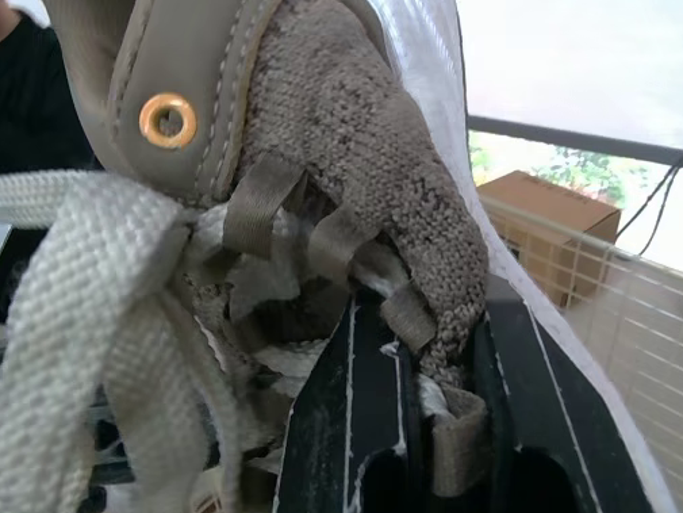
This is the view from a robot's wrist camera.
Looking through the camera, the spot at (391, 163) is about 2.9 in away.
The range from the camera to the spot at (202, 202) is 3.2 in.
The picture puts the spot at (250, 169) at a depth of 3.1 in.
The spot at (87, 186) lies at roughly 3.1 in from the camera.
